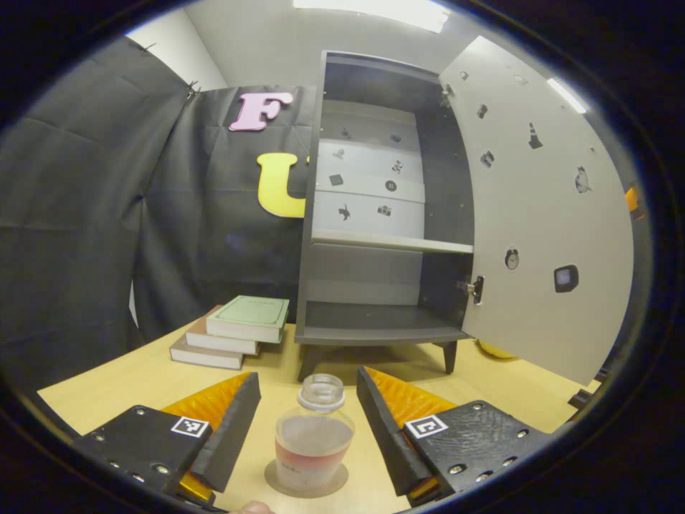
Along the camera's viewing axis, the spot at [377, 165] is 740 mm out.
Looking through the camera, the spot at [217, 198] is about 816 mm away.
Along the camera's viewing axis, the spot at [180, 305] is 760 mm out.
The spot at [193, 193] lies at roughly 790 mm from the camera.
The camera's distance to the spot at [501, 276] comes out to 364 mm.
